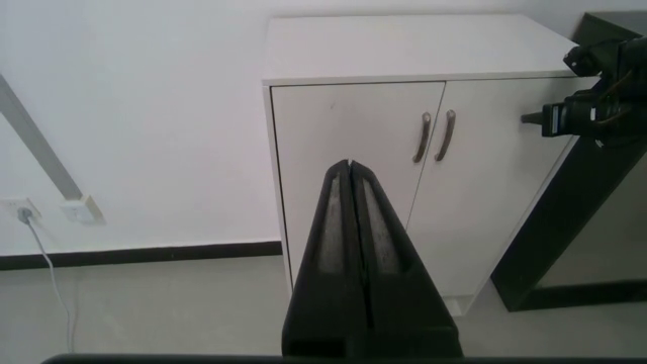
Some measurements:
Which lies at the greater depth: the cabinet near (x=344, y=121) or the spot at (x=197, y=23)?
The farther one is the spot at (x=197, y=23).
Which is at less depth: the spot at (x=376, y=128) or the spot at (x=258, y=188)?
The spot at (x=376, y=128) sits closer.
need distance the cabinet near (x=344, y=121) to the spot at (x=376, y=128)
Roughly 0.051m.
Is the spot at (x=141, y=50) or the spot at (x=330, y=97) the nearer one?
The spot at (x=330, y=97) is closer to the camera.
Is the spot at (x=583, y=236) out past 0.36m from the camera? Answer yes or no.
yes
What distance separates the spot at (x=210, y=170) from the camera?
Looks like 0.846m.
What's the 3D distance the spot at (x=330, y=97) to the spot at (x=210, y=170)?
I get 0.510m.
